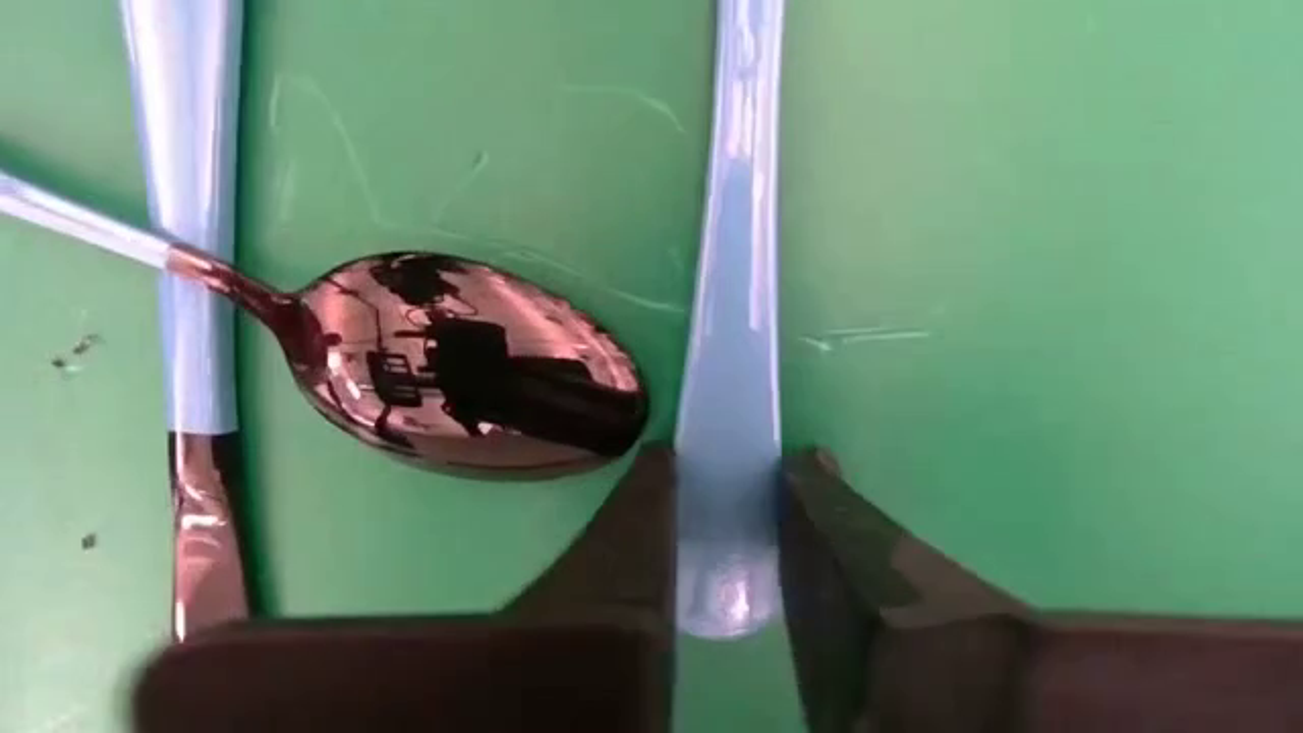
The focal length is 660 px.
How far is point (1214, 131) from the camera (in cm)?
7.8
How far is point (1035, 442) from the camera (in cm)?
8.8
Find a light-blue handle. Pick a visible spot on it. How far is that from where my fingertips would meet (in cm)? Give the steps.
Where the fingertips would meet: pixel (715, 481), depth ≈ 10.9 cm
Light-blue handle: pixel (725, 438), depth ≈ 9.4 cm
Forward = object depth − fingertip depth = 9.4 − 10.9 = -1.5 cm
Right of the fingertips ≈ 0.0 cm
Down from the fingertips ≈ -0.9 cm
Straight-line distance = √(forward² + right² + down²) = √((-1.5)² + 0.0² + (-0.9)²) = 1.7 cm
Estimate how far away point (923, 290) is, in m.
0.086
